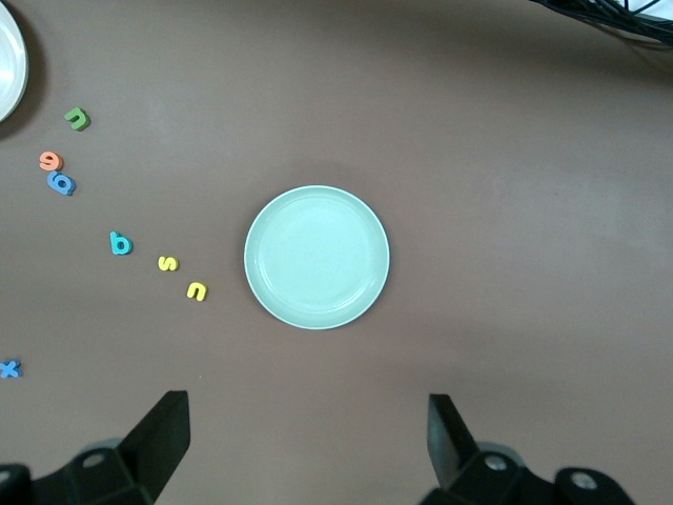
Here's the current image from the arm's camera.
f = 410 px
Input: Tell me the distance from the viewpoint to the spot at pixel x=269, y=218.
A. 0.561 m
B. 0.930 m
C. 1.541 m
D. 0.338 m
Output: A
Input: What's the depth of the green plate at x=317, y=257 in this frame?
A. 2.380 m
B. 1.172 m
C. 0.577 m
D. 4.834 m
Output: C
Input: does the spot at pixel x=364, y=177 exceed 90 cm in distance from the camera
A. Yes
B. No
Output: B
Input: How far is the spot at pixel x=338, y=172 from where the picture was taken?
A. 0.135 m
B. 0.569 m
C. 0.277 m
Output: B
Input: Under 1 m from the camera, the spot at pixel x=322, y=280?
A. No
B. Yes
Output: B
